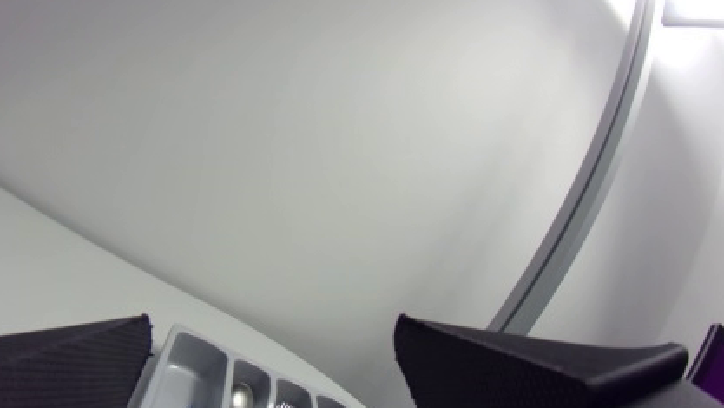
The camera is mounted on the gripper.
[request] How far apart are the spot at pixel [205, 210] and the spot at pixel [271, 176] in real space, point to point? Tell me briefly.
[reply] ~0.137 m
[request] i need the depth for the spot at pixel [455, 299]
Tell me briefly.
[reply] 0.897 m, roughly.
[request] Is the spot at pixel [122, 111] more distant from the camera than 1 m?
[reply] No
